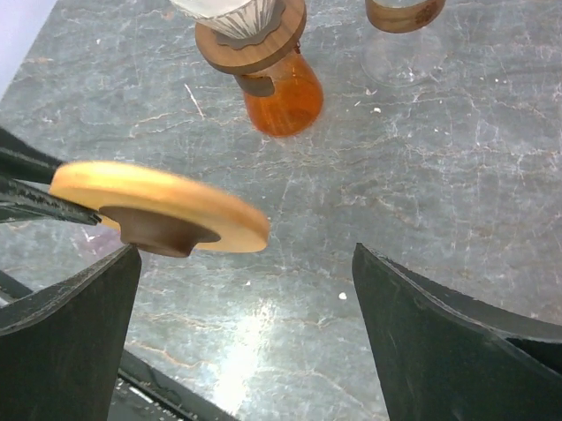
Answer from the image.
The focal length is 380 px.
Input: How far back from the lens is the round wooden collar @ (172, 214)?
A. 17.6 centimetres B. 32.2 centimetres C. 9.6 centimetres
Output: A
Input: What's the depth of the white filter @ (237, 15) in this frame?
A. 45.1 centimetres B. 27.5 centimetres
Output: B
